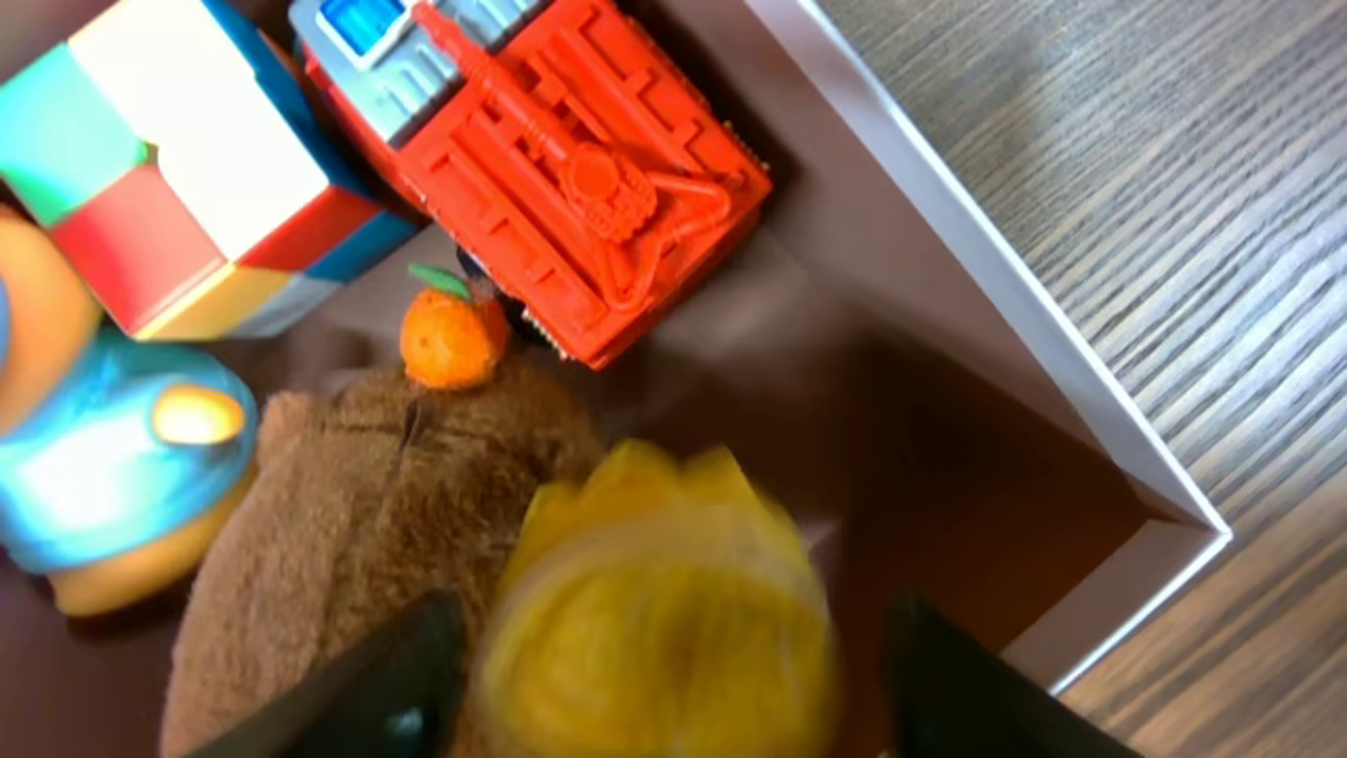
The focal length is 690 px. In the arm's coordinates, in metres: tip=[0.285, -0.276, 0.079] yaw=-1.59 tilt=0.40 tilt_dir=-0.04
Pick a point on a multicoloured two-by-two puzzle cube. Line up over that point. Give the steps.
Multicoloured two-by-two puzzle cube: pixel (179, 175)
Spot straight below the gripper: (669, 615)
Offset right in the picture: about -0.091 m
Offset up in the picture: about 0.068 m
Picture right, in the arm's axes = (cos(yaw), sin(yaw)) = (cos(-1.59), sin(-1.59)) = (-0.019, -1.000)
Picture up, in the arm's axes = (-sin(yaw), cos(yaw)) = (1.000, -0.019)
Move = offset right * picture right + offset up * picture up = -0.091 * (-0.019, -1.000) + 0.068 * (1.000, -0.019) = (0.070, 0.090) m
New position = tip + move = (0.285, -0.276) + (0.070, 0.090) = (0.355, -0.186) m
Distance to move = sqrt(0.070^2 + 0.090^2) = 0.114 m
Lined up to begin with (within 0.02 m)? 0.114 >= 0.02, so no
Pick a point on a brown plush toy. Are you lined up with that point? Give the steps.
Brown plush toy: pixel (405, 466)
Spot straight below the gripper: (669, 615)
Offset right in the picture: about -0.046 m
Offset up in the picture: about 0.017 m
Picture right, in the arm's axes = (cos(yaw), sin(yaw)) = (cos(-1.59), sin(-1.59)) = (-0.019, -1.000)
Picture up, in the arm's axes = (-sin(yaw), cos(yaw)) = (1.000, -0.019)
Move = offset right * picture right + offset up * picture up = -0.046 * (-0.019, -1.000) + 0.017 * (1.000, -0.019) = (0.018, 0.046) m
New position = tip + move = (0.285, -0.276) + (0.018, 0.046) = (0.303, -0.230) m
Distance to move = sqrt(0.018^2 + 0.046^2) = 0.049 m
Lined up (within 0.02 m)? 0.049 >= 0.02, so no
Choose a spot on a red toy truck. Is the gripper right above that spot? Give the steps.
Red toy truck: pixel (516, 106)
Spot straight below the gripper: (669, 615)
Offset right in the picture: about -0.023 m
Offset up in the picture: about 0.075 m
Picture right, in the arm's axes = (cos(yaw), sin(yaw)) = (cos(-1.59), sin(-1.59)) = (-0.019, -1.000)
Picture up, in the arm's axes = (-sin(yaw), cos(yaw)) = (1.000, -0.019)
Move = offset right * picture right + offset up * picture up = -0.023 * (-0.019, -1.000) + 0.075 * (1.000, -0.019) = (0.075, 0.022) m
New position = tip + move = (0.285, -0.276) + (0.075, 0.022) = (0.360, -0.254) m
Distance to move = sqrt(0.075^2 + 0.022^2) = 0.078 m
Lined up (within 0.02 m)? 0.078 >= 0.02, so no
